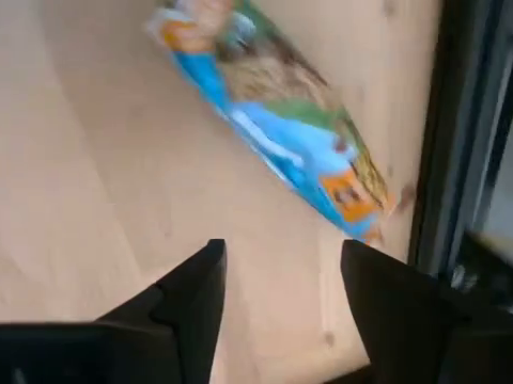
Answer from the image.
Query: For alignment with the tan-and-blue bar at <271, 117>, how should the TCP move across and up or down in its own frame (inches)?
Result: left 0.1 inches and up 1.4 inches
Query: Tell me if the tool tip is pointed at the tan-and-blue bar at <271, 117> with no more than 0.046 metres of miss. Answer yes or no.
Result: yes
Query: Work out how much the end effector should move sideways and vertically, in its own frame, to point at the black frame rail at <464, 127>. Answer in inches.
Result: right 3.6 inches and up 1.1 inches
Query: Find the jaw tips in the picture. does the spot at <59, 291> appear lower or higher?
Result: lower
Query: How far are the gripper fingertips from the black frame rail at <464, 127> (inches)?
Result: 4.6 inches
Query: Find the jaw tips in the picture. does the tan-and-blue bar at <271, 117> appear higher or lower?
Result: higher
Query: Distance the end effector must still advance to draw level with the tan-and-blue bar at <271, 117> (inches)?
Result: 1.6 inches
